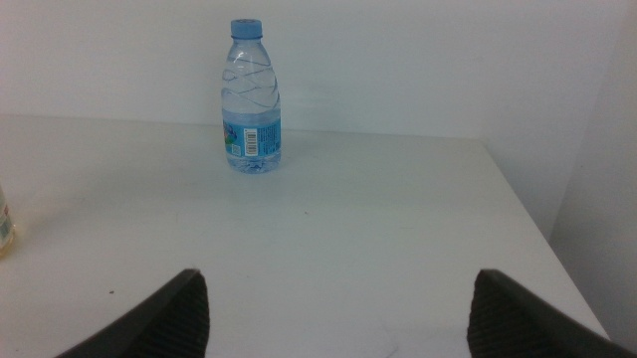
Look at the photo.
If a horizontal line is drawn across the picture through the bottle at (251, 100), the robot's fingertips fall below it.
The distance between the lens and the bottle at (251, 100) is 48cm.
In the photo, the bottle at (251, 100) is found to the left of the gripper.
